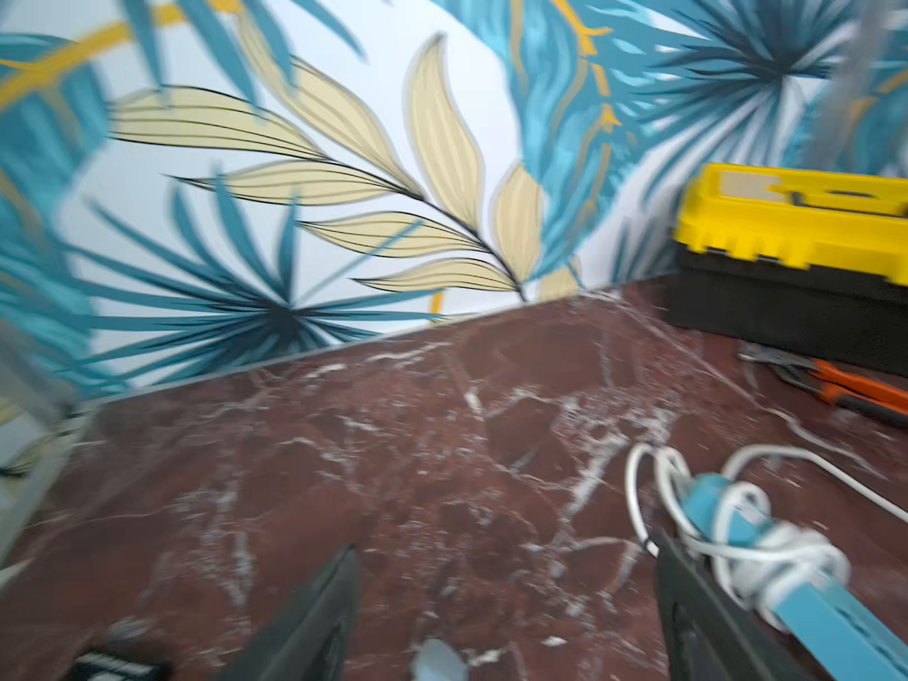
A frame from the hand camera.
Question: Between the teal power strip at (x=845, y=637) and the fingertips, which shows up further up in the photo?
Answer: the fingertips

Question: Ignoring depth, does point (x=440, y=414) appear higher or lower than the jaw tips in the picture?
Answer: higher

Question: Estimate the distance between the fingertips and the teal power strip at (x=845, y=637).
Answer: 272 millimeters

